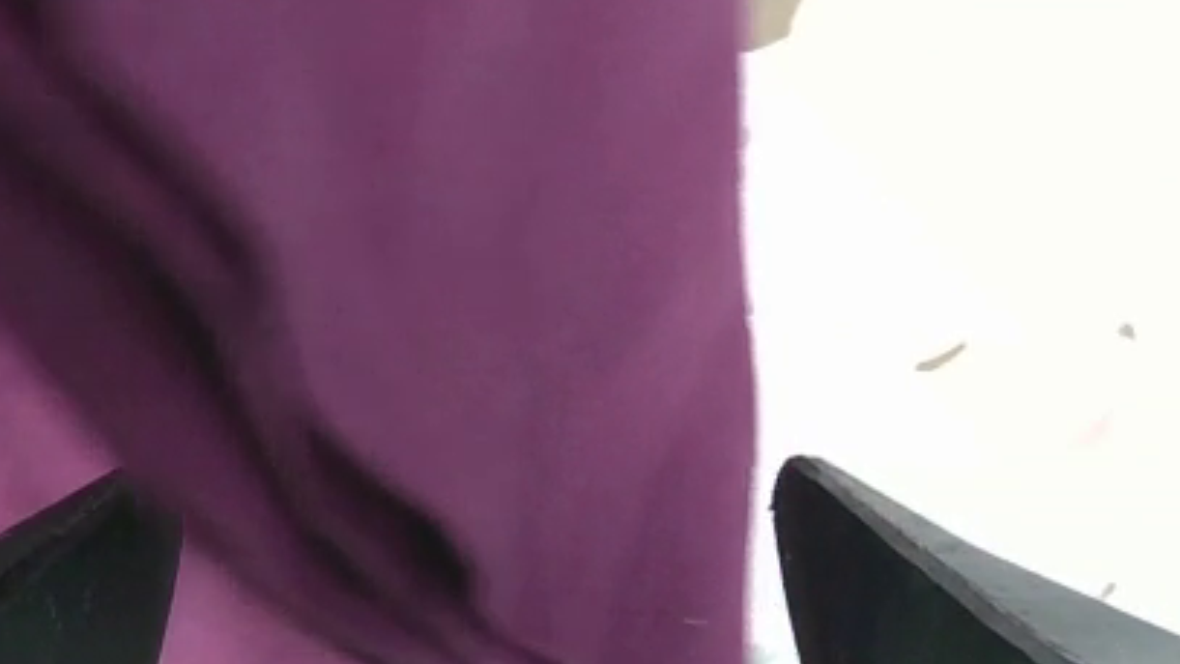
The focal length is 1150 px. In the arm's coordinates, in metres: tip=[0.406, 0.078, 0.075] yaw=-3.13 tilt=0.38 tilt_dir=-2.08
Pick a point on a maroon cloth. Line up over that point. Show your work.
Maroon cloth: pixel (163, 53)
Where the gripper would land: (422, 301)
Error right in the image ≈ -0.035 m
Error up in the image ≈ 0.045 m
Image right, in the arm's axes = (cos(yaw), sin(yaw)) = (cos(-3.13), sin(-3.13)) = (-1.000, -0.012)
Image up, in the arm's axes = (-sin(yaw), cos(yaw)) = (0.012, -1.000)
Move = error right × image right + error up × image up = -0.035 × (-1.000, -0.012) + 0.045 × (0.012, -1.000) = (0.036, -0.045) m
New position = tip + move = (0.406, 0.078) + (0.036, -0.045) = (0.442, 0.033) m
Length of the move = √(0.036² + (-0.045)²) = 0.058 m
Lined up before moving (within 0.02 m)? 0.058 ≥ 0.02, so no
